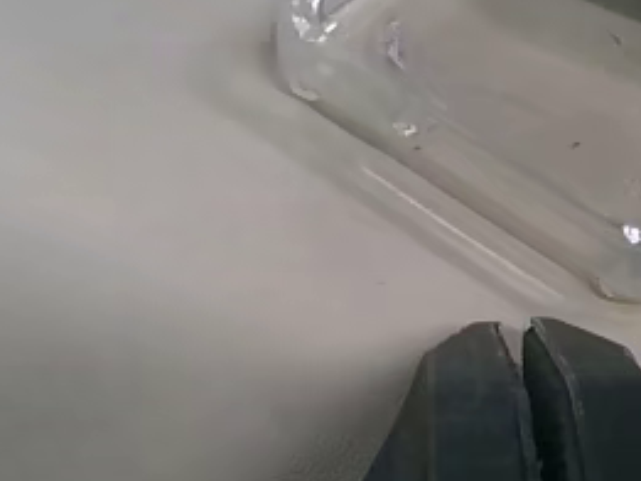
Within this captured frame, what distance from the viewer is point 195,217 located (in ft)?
0.410

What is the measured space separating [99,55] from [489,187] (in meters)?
0.052

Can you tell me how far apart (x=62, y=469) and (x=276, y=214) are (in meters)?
0.043

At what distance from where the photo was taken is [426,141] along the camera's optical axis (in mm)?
126

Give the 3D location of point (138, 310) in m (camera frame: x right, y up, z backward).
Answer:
(-0.021, -0.008, -0.114)

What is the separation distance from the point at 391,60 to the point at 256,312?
1.41 inches

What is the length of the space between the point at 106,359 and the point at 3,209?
0.087ft

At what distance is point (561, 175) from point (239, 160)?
1.64 inches

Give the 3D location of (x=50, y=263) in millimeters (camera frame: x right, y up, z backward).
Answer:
(-31, -3, -118)

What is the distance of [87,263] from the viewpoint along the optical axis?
0.387 ft

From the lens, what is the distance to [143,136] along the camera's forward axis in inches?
5.03

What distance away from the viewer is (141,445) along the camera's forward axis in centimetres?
10.3

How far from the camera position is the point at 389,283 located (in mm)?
121

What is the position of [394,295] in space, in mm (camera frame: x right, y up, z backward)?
(9, -7, -120)

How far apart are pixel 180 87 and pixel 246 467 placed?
4.8cm

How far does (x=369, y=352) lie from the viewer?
0.375ft

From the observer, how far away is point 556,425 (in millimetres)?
73

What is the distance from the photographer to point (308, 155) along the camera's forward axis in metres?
0.127
